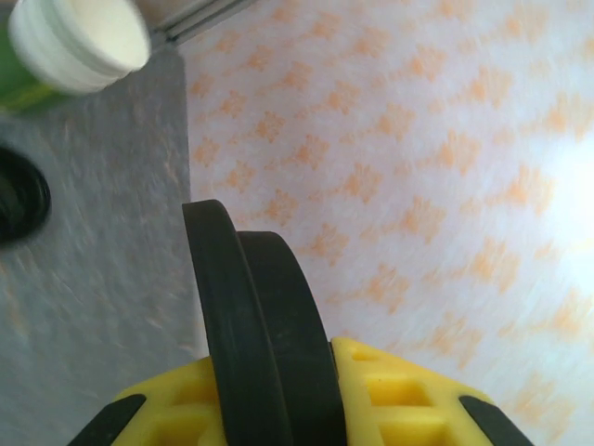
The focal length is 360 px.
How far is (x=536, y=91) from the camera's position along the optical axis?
0.43 meters

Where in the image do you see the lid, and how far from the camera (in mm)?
(20, 197), 325 mm

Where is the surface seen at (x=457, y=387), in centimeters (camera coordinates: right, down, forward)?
(2.9, 3.1, 6.6)

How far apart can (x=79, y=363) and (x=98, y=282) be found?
87 mm

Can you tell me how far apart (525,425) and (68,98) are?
0.55 metres

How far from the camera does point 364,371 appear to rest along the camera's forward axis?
2.83 inches

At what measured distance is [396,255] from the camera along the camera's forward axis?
0.45 meters

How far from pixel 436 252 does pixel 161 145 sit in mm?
438

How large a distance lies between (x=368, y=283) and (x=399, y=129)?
210 mm

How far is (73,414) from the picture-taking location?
346 mm

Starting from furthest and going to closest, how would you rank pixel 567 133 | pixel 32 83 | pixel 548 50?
pixel 548 50 > pixel 567 133 > pixel 32 83

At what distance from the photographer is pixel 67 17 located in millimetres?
274

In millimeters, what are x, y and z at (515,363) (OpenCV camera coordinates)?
(221, 148, 369)

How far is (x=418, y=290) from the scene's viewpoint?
1.399 ft

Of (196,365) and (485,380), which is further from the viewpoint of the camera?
(485,380)

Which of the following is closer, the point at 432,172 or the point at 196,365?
the point at 196,365

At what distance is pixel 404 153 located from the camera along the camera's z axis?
477 mm

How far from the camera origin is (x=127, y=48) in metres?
0.32
